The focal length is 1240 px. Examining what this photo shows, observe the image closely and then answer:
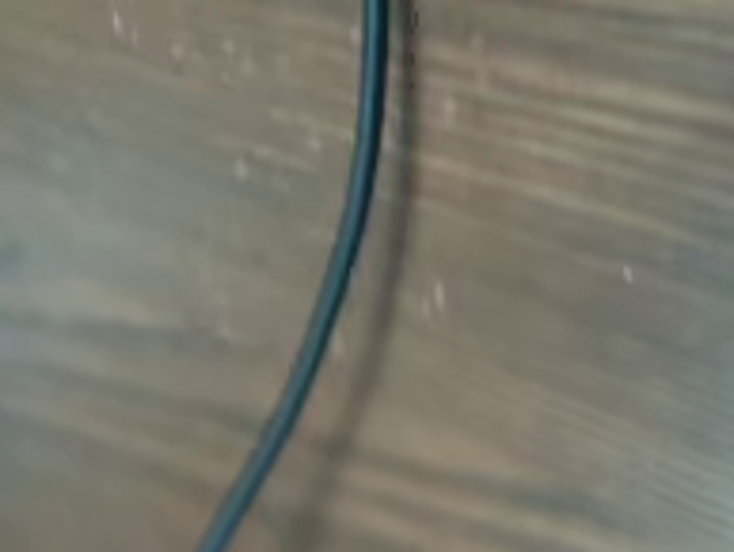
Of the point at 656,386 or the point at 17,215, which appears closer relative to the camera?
the point at 656,386

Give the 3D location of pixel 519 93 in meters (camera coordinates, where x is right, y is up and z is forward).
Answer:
(0.026, 0.031, 0.206)

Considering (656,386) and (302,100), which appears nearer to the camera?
(656,386)

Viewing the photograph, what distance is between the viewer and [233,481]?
0.305m

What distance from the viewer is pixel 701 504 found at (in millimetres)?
210

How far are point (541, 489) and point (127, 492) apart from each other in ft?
0.480

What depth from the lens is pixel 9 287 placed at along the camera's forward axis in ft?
1.147

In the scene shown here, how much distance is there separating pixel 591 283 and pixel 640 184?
2.2 cm

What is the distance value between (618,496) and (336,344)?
68 millimetres

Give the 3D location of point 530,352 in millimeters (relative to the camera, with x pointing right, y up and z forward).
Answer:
(30, -13, 224)

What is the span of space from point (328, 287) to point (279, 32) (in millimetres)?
52

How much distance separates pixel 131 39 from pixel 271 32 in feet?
0.154

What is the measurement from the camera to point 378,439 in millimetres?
262

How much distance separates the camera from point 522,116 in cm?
20.7

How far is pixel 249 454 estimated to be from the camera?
297 mm

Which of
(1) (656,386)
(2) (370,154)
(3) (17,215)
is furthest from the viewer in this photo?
(3) (17,215)

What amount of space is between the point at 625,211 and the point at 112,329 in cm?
16.2

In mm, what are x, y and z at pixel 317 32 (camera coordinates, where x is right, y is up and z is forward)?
(-9, 46, 232)

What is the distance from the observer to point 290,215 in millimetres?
256

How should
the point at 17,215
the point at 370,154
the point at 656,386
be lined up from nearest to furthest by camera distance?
the point at 656,386 < the point at 370,154 < the point at 17,215

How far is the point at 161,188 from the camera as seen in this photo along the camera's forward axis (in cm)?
28.4

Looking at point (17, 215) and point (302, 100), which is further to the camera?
point (17, 215)

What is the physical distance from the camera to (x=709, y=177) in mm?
187
